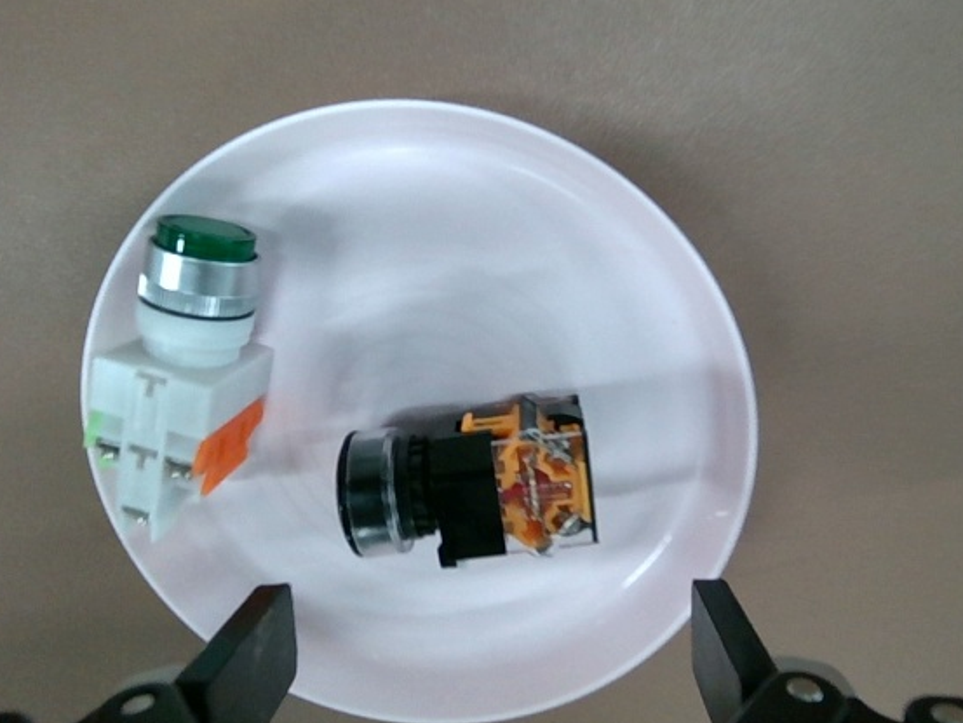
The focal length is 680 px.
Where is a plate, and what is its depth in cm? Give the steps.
Location: (453, 253)
Opposite edges: (345, 105), (503, 717)
Span in pixels = √((503 − 345)² + (717 − 105)²) = 632 px
Real span ≈ 18.6 cm
Distance from the camera = focal length × real span / span in pixels = 680 × 18.6 / 632 = 20.0 cm
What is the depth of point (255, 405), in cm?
19.4
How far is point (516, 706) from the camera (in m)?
0.211
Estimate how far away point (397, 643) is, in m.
0.219
